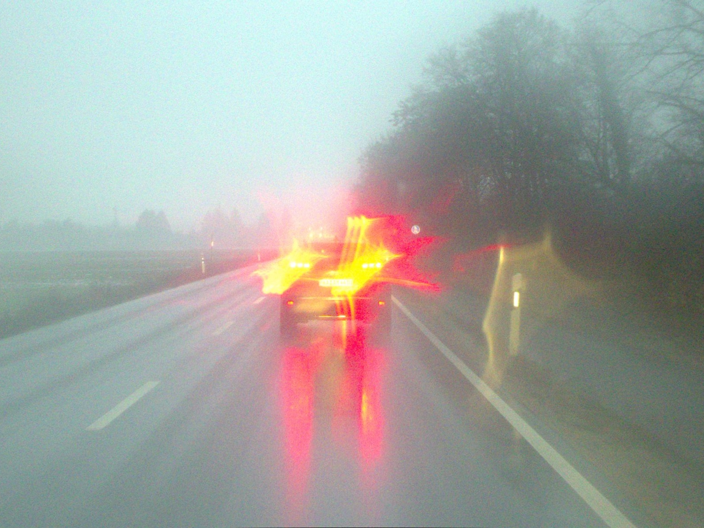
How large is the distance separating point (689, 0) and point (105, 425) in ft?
97.4

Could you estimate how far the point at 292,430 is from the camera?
73.8 feet

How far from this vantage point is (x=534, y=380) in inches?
686

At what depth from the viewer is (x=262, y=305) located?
22.6 meters

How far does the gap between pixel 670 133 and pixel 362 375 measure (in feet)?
53.9

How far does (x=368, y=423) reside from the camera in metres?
22.5

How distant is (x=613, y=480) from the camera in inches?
396

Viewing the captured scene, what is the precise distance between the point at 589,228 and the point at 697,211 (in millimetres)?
10673

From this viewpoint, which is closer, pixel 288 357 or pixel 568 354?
pixel 568 354

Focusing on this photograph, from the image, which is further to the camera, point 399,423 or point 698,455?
point 399,423

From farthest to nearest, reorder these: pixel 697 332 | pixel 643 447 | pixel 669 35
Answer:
pixel 669 35
pixel 697 332
pixel 643 447

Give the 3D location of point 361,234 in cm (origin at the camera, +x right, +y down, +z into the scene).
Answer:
(15, -44, 2260)

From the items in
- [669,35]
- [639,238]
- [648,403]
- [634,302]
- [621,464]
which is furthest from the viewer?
[669,35]

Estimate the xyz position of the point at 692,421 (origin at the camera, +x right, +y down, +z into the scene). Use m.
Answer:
(3.30, 1.51, 14.62)

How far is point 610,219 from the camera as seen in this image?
39.1 metres

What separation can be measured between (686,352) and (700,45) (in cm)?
1653

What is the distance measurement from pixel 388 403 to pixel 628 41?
786 inches

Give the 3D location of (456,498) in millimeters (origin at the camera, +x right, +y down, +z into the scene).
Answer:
(610, 1366, 8848)

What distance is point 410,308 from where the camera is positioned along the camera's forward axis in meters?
22.7

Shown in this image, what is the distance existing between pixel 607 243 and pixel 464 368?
18.4 meters

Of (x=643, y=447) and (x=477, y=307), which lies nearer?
(x=643, y=447)

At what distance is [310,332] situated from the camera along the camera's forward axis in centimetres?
2262

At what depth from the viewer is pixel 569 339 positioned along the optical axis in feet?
64.1
